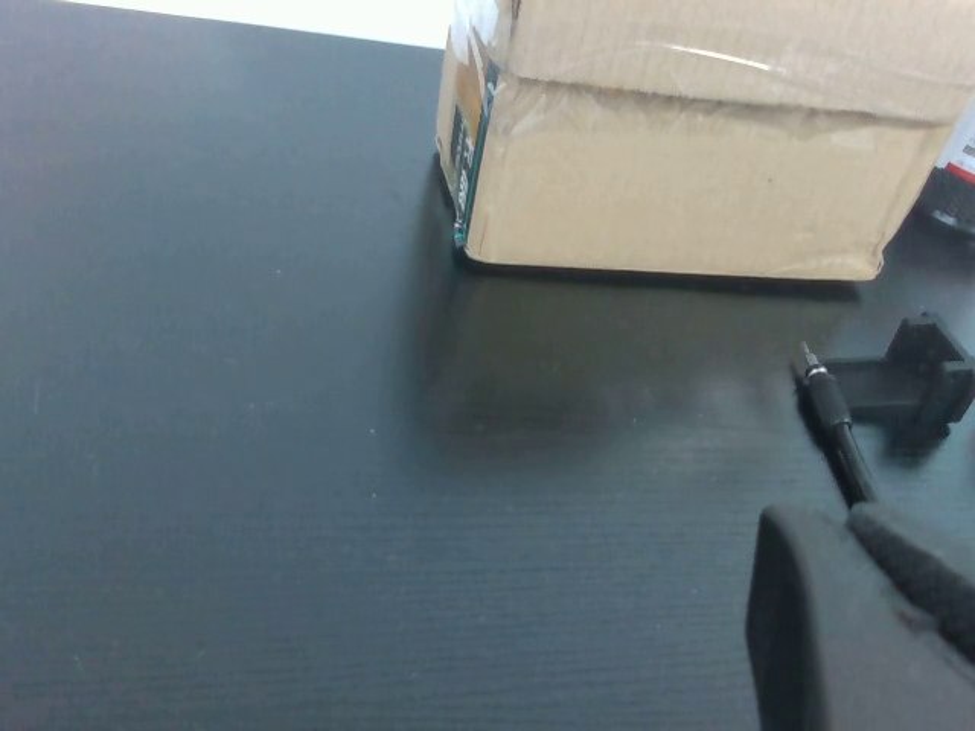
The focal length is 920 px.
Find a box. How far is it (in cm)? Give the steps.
Pixel: (747, 137)
Edges: (437, 140), (945, 140)
Size in the image = 945 - 437 = 508 px
Physical size ≈ 22.4 cm
Depth = focal length * physical size / size in the image = 920 * 22.4 / 508 = 40.6 cm
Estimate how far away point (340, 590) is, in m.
0.264
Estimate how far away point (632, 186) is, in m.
0.386
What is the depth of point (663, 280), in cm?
42.3
